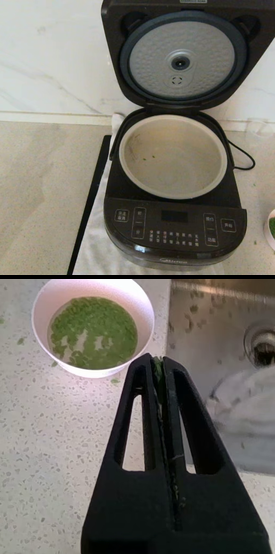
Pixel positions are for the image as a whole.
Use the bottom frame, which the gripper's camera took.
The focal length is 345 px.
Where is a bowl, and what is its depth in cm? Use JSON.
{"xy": [93, 289], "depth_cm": 37.1}
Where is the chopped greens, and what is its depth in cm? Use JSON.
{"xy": [94, 330], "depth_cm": 37.3}
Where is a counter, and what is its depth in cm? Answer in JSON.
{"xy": [4, 424], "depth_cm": 34.0}
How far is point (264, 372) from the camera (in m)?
0.622
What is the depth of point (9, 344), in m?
0.371
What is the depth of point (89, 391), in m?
0.360
